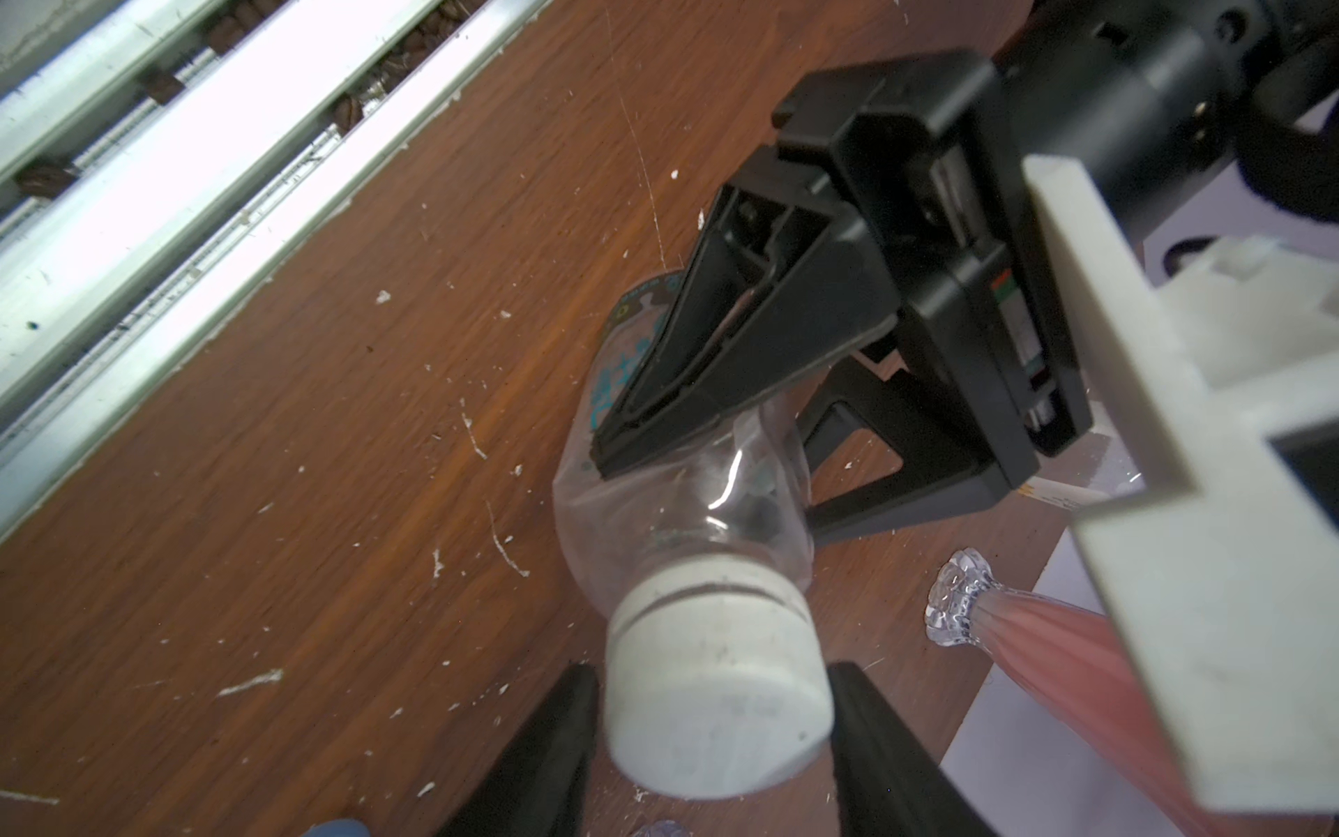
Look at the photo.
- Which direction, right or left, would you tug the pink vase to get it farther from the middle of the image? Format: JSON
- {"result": "right"}
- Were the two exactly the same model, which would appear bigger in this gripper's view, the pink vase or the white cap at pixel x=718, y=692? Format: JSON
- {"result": "the white cap"}
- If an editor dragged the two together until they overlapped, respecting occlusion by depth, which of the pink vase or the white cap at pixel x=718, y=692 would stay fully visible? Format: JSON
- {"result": "the white cap"}
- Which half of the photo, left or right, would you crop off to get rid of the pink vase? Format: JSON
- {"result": "right"}
